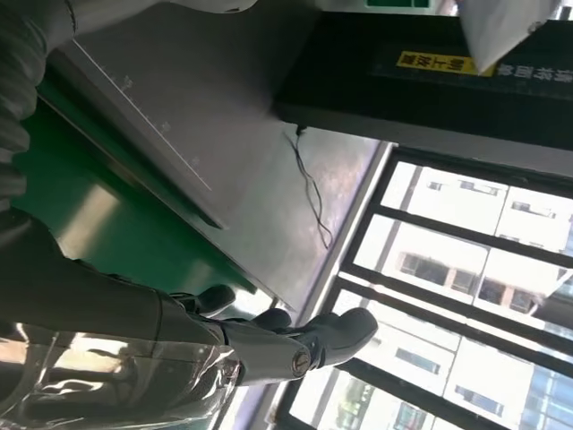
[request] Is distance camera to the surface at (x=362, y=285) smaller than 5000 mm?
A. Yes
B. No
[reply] A
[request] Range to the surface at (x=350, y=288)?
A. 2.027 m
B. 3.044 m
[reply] B
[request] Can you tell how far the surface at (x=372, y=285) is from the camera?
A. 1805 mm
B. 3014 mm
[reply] B
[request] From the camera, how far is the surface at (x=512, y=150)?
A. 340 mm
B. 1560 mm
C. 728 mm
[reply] A
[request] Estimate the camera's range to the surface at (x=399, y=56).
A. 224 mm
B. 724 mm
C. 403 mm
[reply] C
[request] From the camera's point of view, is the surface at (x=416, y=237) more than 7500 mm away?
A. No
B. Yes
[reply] A
